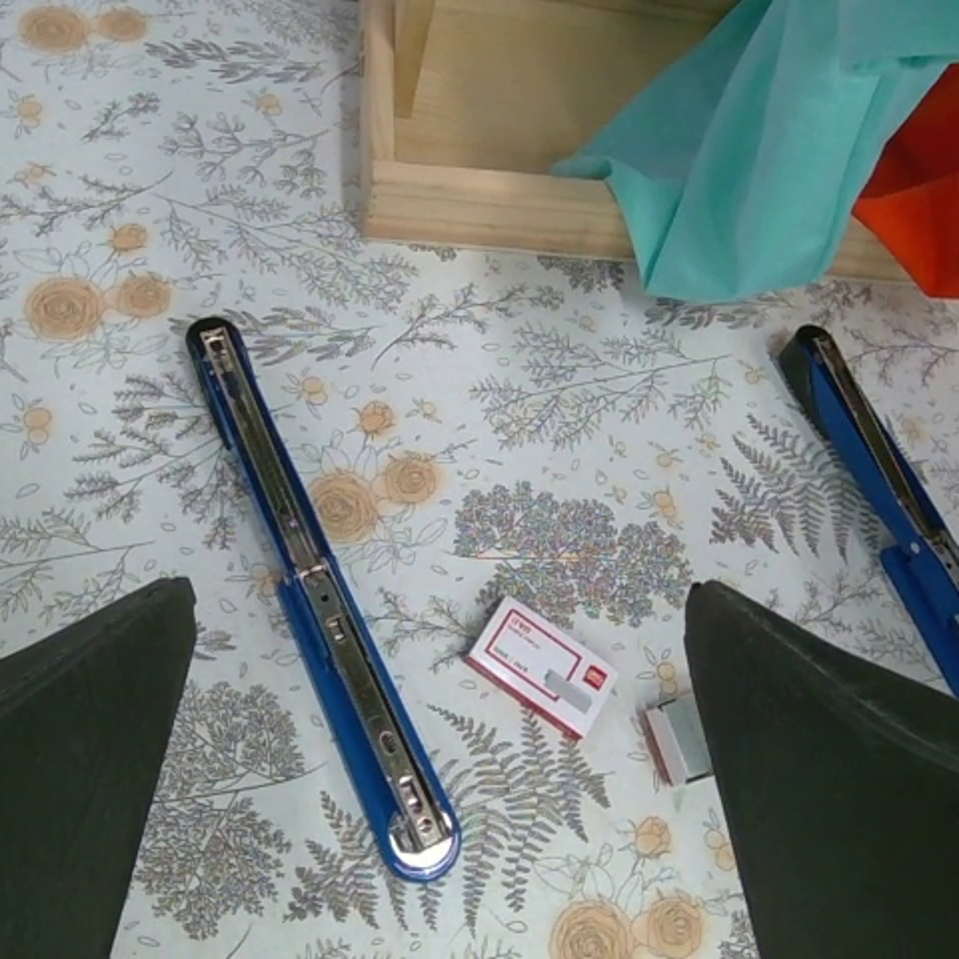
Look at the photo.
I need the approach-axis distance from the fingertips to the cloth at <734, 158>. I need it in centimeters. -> 33.6 cm.
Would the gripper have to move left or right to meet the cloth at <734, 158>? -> Right.
